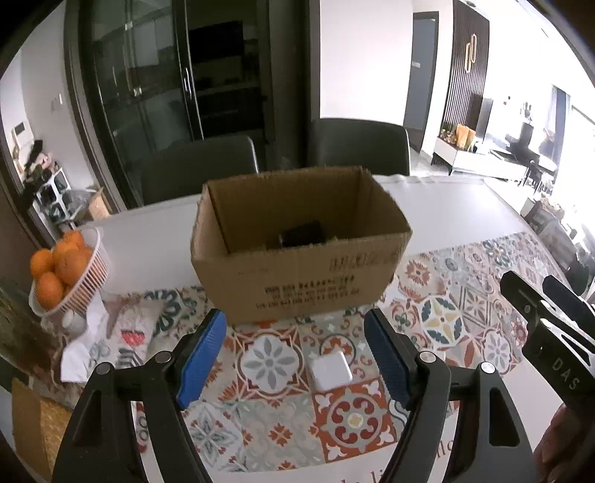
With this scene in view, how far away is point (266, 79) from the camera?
1.160 m

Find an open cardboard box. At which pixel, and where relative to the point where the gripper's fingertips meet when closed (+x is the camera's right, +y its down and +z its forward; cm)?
(301, 256), offset (0.6, -3.1, 8.5)

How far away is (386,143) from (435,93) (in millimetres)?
2330

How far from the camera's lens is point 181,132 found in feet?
3.885

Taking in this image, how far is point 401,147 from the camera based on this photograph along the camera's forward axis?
27.75 inches

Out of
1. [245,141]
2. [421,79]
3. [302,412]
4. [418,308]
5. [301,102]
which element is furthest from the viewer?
[421,79]

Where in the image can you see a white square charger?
[330,370]

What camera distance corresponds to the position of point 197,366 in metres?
0.075

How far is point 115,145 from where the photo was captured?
1.093 meters

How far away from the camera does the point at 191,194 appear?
0.588 meters

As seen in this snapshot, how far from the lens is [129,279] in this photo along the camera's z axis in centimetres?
37.2

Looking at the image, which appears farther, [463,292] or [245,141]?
[245,141]

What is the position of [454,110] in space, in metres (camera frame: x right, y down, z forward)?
(1.874, -1.676, 1.806)

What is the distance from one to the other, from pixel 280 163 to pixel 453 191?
1.304m

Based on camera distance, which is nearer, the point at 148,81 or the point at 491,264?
the point at 491,264

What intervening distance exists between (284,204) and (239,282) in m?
0.157

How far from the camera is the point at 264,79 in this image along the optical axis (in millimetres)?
1157

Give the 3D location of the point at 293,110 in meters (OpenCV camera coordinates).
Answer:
(-0.012, -0.956, 1.321)

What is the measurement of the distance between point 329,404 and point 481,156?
301.2cm
